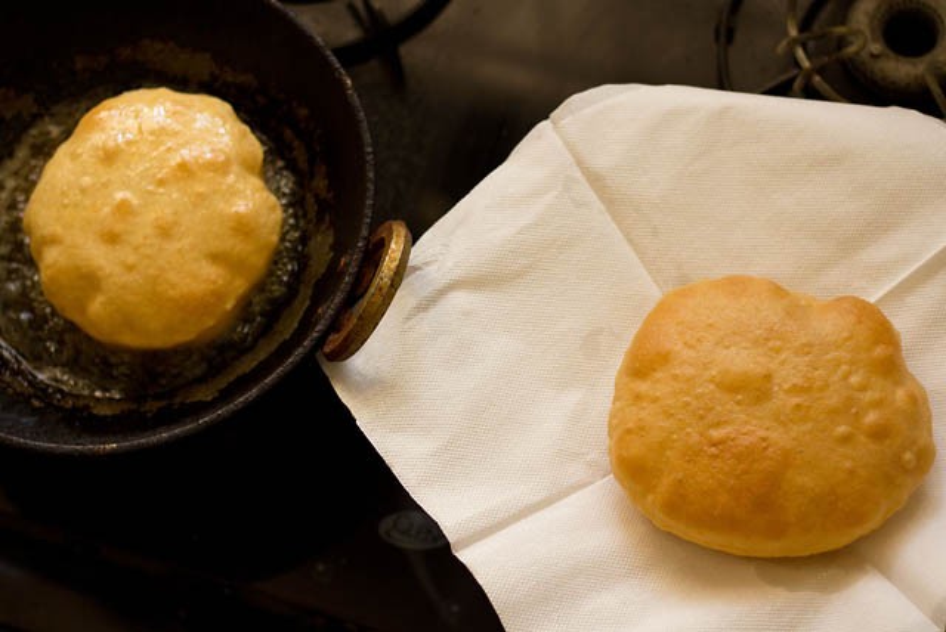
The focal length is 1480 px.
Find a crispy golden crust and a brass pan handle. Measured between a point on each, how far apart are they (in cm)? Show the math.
Crispy golden crust: pixel (766, 418), depth ≈ 55.0 cm
Brass pan handle: pixel (371, 290), depth ≈ 56.2 cm
Offset in the image plane ≈ 15.5 cm
Depth offset = 56.2 - 55.0 = 1.2 cm
Straight-line distance = √(offset in the image plane² + depth offset²) = √(15.5² + 1.2²) = 15.5 cm
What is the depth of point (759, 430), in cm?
54.9
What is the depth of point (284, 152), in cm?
64.8
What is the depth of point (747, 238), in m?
0.601
